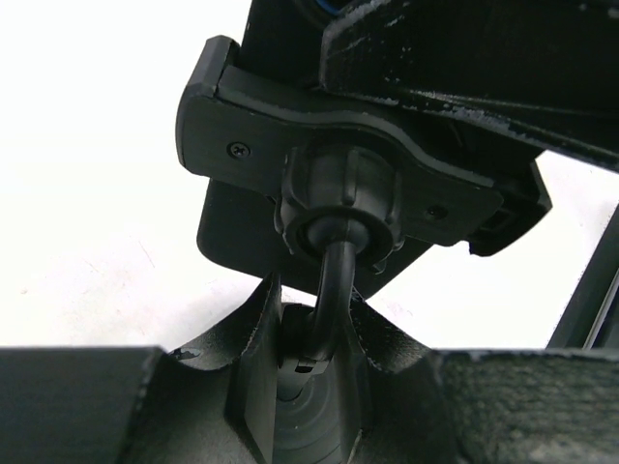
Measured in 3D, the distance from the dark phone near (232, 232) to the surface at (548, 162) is 39.0 centimeters.
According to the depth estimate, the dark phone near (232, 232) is 15.0 centimeters from the camera.
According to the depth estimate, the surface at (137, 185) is 29.5 centimeters from the camera.
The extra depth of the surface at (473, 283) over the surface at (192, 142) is 21.4 centimeters.
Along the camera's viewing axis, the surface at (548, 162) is 40.4 centimeters out.
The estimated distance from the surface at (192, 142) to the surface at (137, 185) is 21.5 centimeters.
